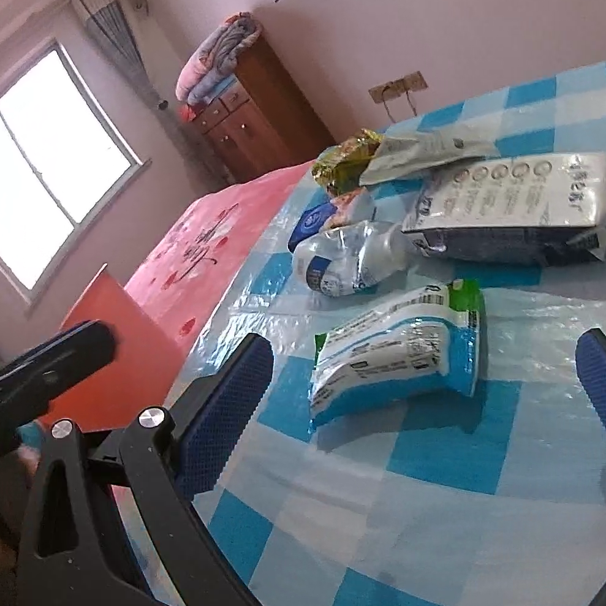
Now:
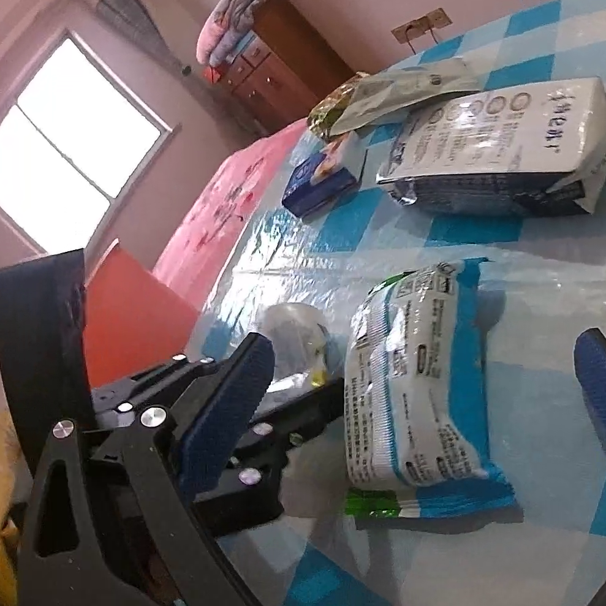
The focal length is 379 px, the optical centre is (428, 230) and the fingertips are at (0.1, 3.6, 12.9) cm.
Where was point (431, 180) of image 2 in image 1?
[463, 231]
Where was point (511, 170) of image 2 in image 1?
[541, 224]
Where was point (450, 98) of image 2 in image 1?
[473, 161]
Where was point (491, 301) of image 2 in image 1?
[515, 333]
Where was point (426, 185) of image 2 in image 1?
[456, 235]
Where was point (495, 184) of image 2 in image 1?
[526, 235]
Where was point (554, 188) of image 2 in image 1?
[574, 240]
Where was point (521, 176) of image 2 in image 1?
[550, 230]
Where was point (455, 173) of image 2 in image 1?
[488, 226]
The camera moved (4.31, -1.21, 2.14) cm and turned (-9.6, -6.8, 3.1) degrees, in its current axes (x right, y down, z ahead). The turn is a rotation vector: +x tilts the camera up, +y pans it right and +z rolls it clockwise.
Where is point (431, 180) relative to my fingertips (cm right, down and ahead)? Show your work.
Match in image 1: (463, 231)
Lens distortion: small
Corrected for the turn = (463, 231) rotated by (9.6, 6.8, -3.1) degrees = (508, 163)
Shift in x = 508 − 431 = 77 px
Pixels from centre = 508 − 428 = 80 px
Depth = (focal length × move right − pixels from centre × move ahead) ÷ shift = (379 × 4.31 − 80 × 2.14) ÷ 77 = (1633.49 − 171.2) ÷ 77 = 1462.29 ÷ 77 = 19.0 cm
Right of the camera = (x − centre x) × depth ÷ focal length = (431 − 428) × 19.0 ÷ 379 = 0.2 cm
Down from the camera = (y − centre y) × depth ÷ focal length = (180 − 230) × 19.0 ÷ 379 = -2.5 cm
Offset = (right, down, depth) − fingertips = (0.2, -2.5, 19.0) − (0.1, 3.6, 12.9) = (0.1, -6.1, 6.1) cm
Between the fingers? no
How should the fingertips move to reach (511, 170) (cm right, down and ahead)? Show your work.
Match in image 1: (541, 224)
Lens distortion: small
Corrected for the turn = (541, 224) rotated by (9.6, 6.8, -3.1) degrees = (592, 150)
Shift in x = 592 − 511 = 81 px
Pixels from centre = 592 − 428 = 164 px
Depth = (focal length × move right − pixels from centre × move ahead) ÷ shift = (379 × 4.31 − 164 × 2.14) ÷ 81 = (1633.49 − 350.96) ÷ 81 = 1282.53 ÷ 81 = 15.8 cm
Right of the camera ≈ 3.6 cm
Down from the camera ≈ -2.6 cm
Offset = (right, down, depth) − fingertips = (3.6, -2.6, 15.8) − (0.1, 3.6, 12.9) = (3.5, -6.2, 2.9) cm
Between the fingers? no
